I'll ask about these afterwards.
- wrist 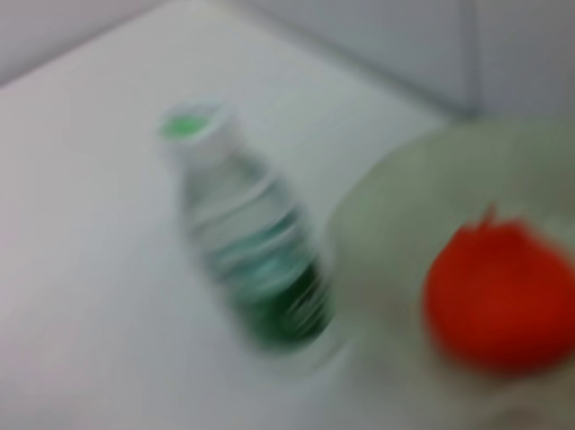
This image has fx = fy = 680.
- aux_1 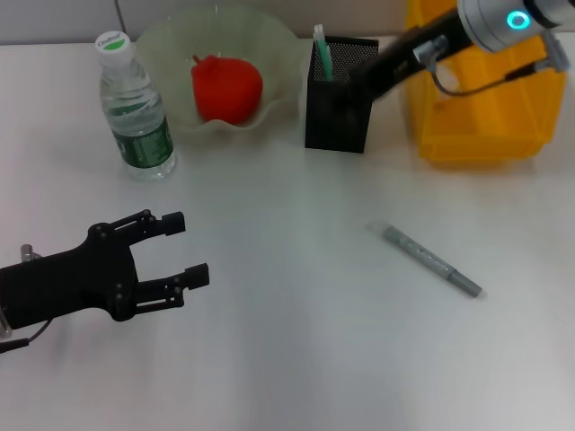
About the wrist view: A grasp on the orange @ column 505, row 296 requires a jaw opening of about 9 centimetres.
